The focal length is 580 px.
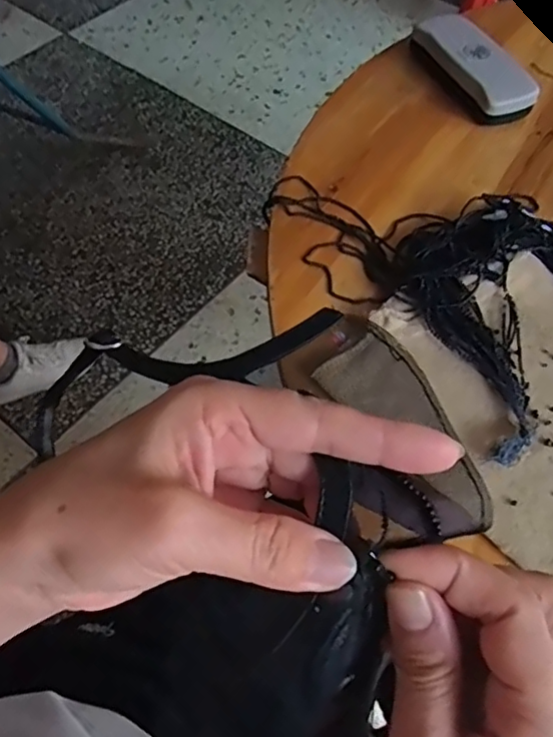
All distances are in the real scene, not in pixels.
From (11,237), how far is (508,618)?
154.8 cm

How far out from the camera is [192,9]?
2.033 meters

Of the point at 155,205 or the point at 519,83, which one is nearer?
the point at 519,83

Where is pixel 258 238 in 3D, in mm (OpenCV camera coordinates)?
(-16, -117, 523)

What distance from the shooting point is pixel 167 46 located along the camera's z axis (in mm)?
1919

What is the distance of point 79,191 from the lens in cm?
156.4

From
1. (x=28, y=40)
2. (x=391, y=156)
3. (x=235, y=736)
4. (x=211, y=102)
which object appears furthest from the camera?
(x=28, y=40)

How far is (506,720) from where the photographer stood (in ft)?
0.531

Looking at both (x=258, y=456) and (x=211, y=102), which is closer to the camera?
(x=258, y=456)

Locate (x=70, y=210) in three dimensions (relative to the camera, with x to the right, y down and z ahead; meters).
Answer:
(-0.543, -0.415, 1.527)

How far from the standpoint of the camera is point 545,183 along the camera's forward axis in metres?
0.560

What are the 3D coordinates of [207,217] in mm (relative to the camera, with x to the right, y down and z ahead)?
(-182, -399, 1538)

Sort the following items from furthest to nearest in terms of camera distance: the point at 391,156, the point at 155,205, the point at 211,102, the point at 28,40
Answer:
the point at 28,40 → the point at 211,102 → the point at 155,205 → the point at 391,156

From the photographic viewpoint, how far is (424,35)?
2.077ft

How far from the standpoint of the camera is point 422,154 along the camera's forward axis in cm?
58.1

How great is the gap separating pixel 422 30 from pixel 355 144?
170 millimetres

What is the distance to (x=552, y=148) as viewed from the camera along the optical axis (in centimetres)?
58.6

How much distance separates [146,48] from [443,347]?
6.205ft

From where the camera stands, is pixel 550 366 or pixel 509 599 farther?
pixel 550 366

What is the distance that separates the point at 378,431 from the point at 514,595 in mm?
62

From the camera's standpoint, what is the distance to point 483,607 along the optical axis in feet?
0.570

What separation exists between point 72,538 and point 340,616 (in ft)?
0.283

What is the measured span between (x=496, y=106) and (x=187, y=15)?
5.942ft
